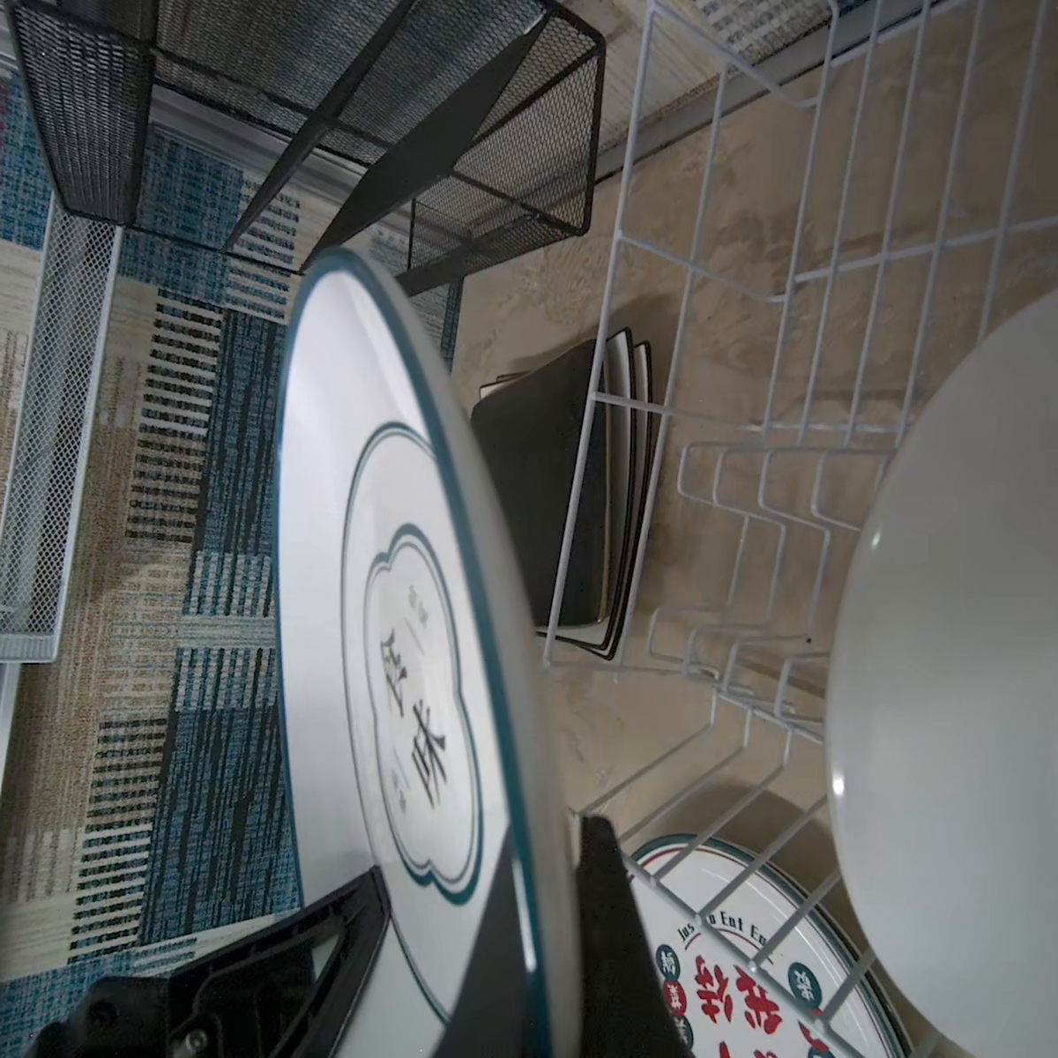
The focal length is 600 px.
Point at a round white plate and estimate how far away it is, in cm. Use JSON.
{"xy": [420, 762], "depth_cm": 15.5}
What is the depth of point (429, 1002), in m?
0.155
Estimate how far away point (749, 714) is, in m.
0.351
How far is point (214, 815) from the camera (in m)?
0.700
